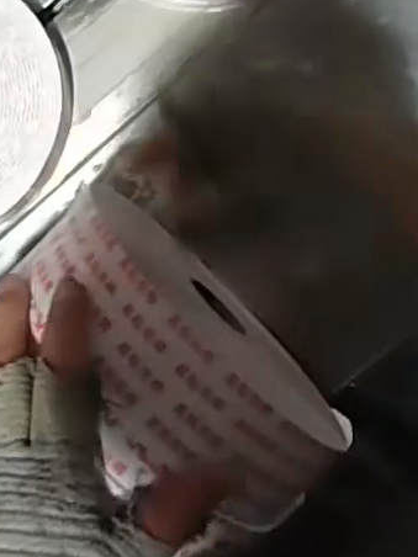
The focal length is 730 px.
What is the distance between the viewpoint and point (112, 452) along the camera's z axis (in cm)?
31.3

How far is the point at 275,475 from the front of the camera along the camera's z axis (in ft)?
1.089

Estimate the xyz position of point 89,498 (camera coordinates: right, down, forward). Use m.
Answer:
(-0.046, 0.083, 0.292)

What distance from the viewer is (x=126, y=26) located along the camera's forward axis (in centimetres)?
48.9

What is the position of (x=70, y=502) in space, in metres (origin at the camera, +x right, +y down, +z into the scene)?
(-0.053, 0.083, 0.286)

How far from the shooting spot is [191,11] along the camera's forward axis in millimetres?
481

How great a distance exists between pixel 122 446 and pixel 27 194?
8.80 inches

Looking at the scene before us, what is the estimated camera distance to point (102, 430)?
311 mm

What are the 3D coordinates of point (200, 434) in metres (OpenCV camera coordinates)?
(-0.004, 0.063, 0.314)

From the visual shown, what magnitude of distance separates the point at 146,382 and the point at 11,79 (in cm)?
25.2

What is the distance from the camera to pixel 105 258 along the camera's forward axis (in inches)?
12.71

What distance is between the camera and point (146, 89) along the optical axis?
48.9 centimetres

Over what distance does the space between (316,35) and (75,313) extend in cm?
26.1

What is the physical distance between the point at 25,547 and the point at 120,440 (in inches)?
2.15

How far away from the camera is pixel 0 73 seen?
460mm

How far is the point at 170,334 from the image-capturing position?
30.8 cm
